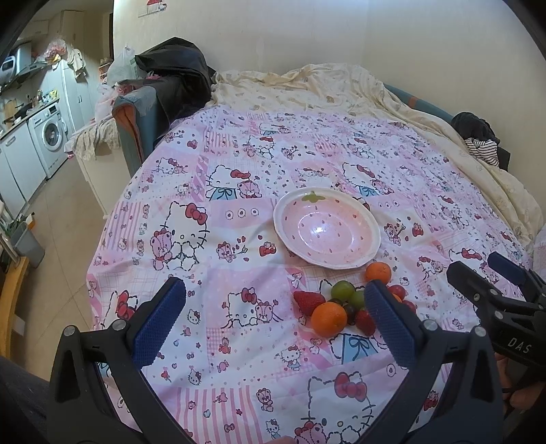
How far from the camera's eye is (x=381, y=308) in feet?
0.279

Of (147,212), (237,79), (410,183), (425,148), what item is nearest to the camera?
(147,212)

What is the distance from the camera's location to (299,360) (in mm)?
193

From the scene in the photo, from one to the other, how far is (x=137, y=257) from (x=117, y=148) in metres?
0.587

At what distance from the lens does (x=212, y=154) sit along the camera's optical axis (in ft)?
1.628

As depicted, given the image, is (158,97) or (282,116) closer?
(158,97)

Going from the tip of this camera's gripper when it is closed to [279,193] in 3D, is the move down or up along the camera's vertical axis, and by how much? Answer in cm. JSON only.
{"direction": "up", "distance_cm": 8.8}

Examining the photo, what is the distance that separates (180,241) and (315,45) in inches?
69.62

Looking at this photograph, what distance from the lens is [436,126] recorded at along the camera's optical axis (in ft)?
2.413

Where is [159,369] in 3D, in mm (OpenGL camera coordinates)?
(-125, -164, -160)

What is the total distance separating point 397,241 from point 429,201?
0.632 ft

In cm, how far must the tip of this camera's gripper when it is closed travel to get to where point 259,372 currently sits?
14.4

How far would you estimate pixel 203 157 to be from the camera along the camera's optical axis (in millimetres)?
471

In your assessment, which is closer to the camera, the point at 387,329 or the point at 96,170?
the point at 387,329

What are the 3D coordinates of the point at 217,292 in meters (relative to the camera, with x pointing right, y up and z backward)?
(-0.075, -0.096, -0.257)

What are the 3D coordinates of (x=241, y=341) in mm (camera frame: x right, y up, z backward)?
(-40, -148, -221)

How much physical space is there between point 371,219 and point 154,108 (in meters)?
0.634

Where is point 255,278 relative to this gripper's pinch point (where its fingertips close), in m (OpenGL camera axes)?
(-0.025, -0.047, -0.151)

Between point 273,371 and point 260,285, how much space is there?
122 mm

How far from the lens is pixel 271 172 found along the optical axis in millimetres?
475

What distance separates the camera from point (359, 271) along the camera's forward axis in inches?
12.39

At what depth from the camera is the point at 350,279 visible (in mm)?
306

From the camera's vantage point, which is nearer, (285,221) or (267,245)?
(267,245)

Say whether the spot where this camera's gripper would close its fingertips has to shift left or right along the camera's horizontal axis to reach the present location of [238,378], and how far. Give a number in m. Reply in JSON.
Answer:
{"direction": "left", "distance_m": 0.039}

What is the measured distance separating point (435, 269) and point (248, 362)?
34.8 centimetres

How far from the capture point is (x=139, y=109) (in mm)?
393

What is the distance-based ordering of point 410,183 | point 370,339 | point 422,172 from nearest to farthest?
point 370,339
point 410,183
point 422,172
